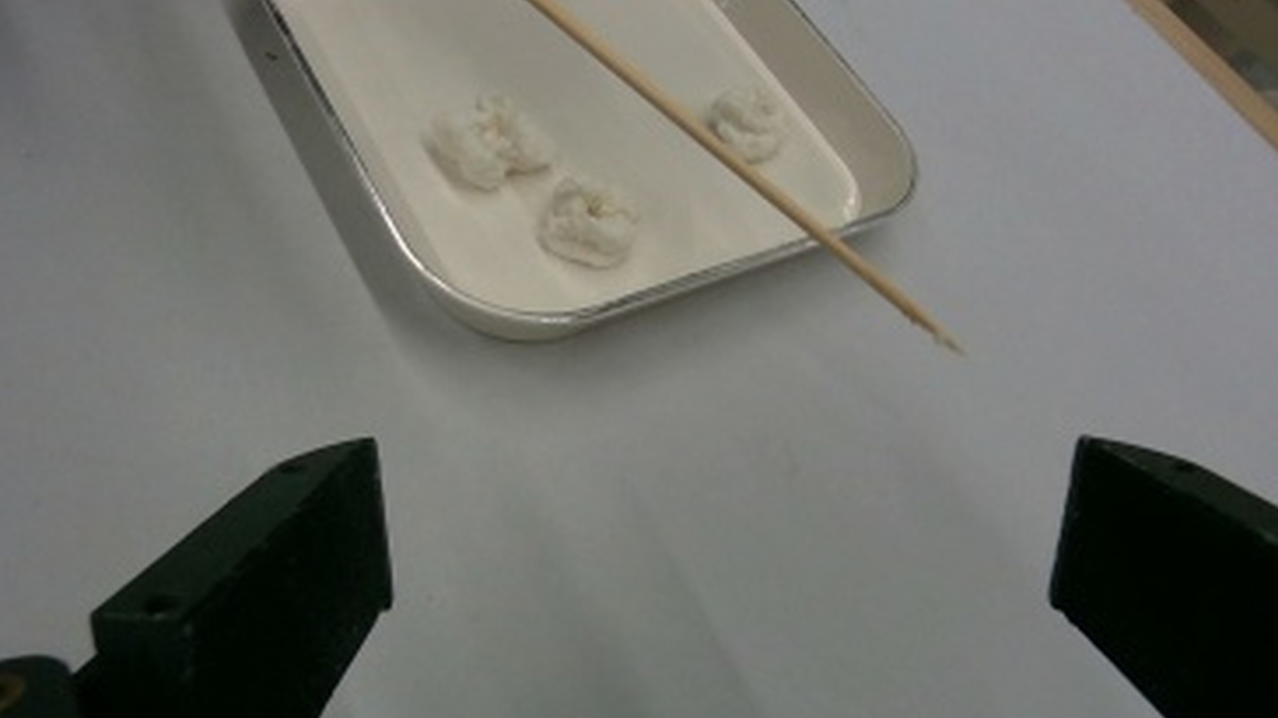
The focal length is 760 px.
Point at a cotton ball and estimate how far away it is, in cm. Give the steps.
Location: (586, 232)
Edges: (550, 206), (632, 239)
Apparent span = sqrt((632 - 550)^2 + (239 - 206)^2) = 88 px
Real span: about 2.0 cm
Depth = focal length * real span / apparent span = 760 * 2.0 / 88 = 17.3 cm
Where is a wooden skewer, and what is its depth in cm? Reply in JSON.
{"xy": [814, 225], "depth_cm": 18.9}
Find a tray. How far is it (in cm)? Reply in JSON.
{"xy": [369, 61], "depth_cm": 19.4}
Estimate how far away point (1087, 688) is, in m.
0.170
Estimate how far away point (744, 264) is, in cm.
17.6
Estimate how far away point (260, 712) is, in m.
0.065
